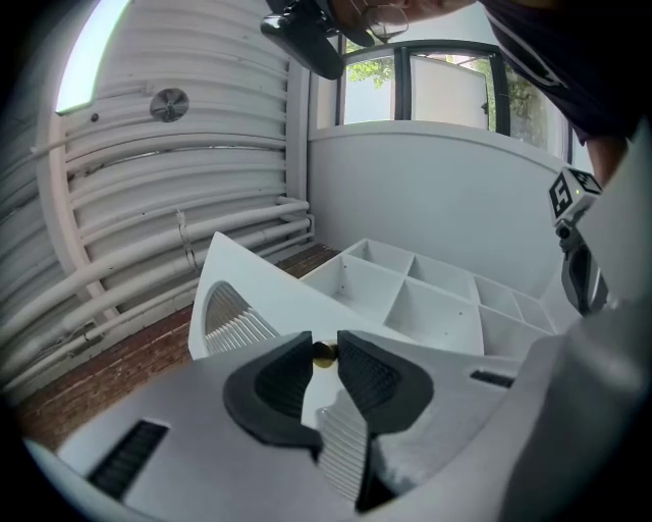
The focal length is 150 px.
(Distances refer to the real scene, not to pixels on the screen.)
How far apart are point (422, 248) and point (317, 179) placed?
1.074 meters

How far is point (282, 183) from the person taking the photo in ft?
4.738

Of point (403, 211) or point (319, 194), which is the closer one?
point (403, 211)

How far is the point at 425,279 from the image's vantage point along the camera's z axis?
784mm

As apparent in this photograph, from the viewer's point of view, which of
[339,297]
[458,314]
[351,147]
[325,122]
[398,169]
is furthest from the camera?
[325,122]

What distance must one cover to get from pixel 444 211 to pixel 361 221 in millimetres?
632

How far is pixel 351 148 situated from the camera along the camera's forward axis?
104.1 centimetres

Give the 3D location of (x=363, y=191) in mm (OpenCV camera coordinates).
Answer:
(306, -541, 1133)

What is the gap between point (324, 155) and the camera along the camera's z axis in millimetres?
1195

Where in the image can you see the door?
(259, 297)

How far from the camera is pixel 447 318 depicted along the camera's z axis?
0.522 metres

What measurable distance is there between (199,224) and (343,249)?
1.159 m

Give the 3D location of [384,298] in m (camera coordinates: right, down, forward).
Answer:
(0.282, 0.180, 0.681)

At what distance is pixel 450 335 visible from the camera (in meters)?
0.532

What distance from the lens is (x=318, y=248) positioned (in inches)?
60.63

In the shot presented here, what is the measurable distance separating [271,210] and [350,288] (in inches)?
28.86

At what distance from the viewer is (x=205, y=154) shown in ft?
2.661

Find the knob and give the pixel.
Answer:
(324, 353)

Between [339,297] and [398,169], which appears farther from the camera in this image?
[398,169]
